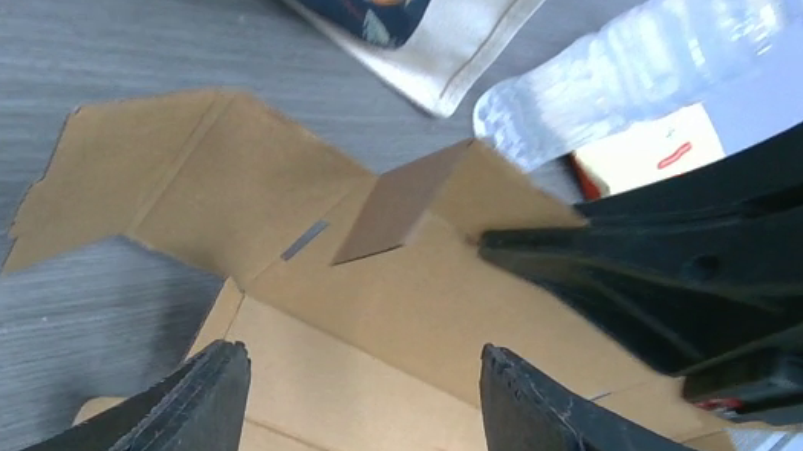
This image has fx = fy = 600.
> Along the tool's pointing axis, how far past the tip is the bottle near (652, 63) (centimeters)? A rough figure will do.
22 centimeters or so.
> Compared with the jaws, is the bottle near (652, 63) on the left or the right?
Right, that's it.
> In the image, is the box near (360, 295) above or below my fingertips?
The box near (360, 295) appears above the fingertips in the image.
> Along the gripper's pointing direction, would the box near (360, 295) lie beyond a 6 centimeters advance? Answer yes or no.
Yes
